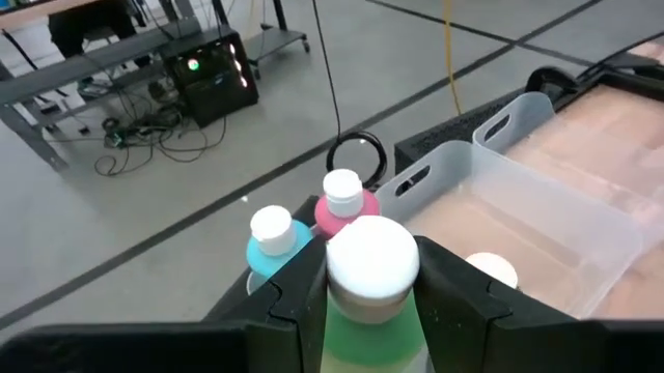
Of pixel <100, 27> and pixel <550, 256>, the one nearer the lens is pixel <550, 256>.
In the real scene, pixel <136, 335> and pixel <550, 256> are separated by 0.4 m, point to point.
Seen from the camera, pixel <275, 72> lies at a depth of 2.7 m.
